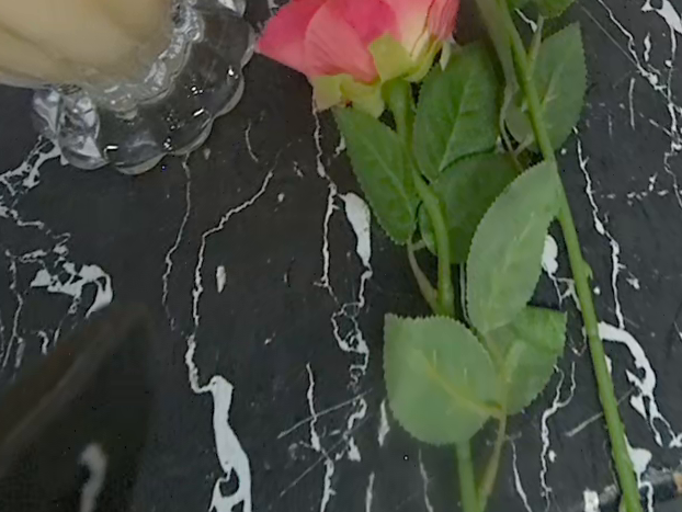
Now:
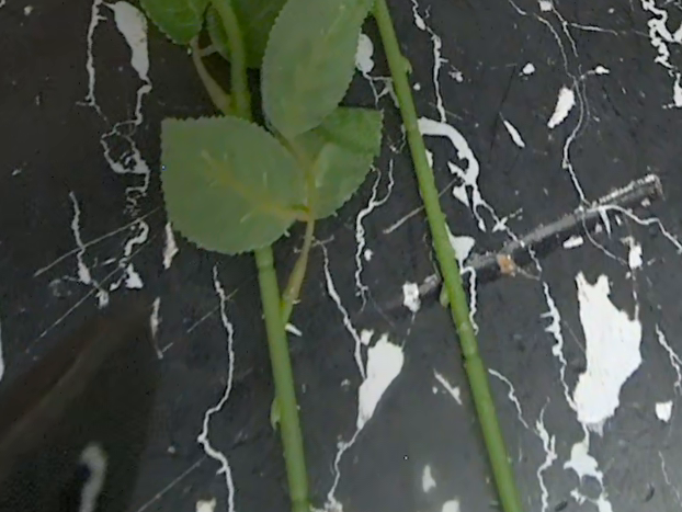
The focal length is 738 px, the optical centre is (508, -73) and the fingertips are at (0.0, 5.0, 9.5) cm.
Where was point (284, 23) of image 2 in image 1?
[485, 230]
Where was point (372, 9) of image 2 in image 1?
[557, 214]
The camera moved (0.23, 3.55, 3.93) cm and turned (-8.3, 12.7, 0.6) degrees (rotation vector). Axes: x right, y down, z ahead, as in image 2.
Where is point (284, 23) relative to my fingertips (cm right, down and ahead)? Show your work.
In image 1: (485, 230)
Lens distortion: small, but non-square pixels can throw off triangulation
Estimated depth ≈ 23.0 cm
Right of the camera ≈ -7.0 cm
Down from the camera ≈ 2.8 cm
From the fingertips = (right, down, depth) - fingertips = (-7.0, 2.8, 23.0) - (0.0, 5.0, 9.5) = (-7.0, -2.2, 13.5) cm
Would the fingertips close on that exact spot? no
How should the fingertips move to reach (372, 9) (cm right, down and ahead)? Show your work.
In image 1: (557, 214)
Lens distortion: small, but non-square pixels can throw off triangulation
Estimated depth ≈ 26.0 cm
Right of the camera ≈ -4.8 cm
Down from the camera ≈ 2.7 cm
From the fingertips = (right, down, depth) - fingertips = (-4.8, 2.7, 26.0) - (0.0, 5.0, 9.5) = (-4.8, -2.3, 16.5) cm
Would the fingertips close on that exact spot? no
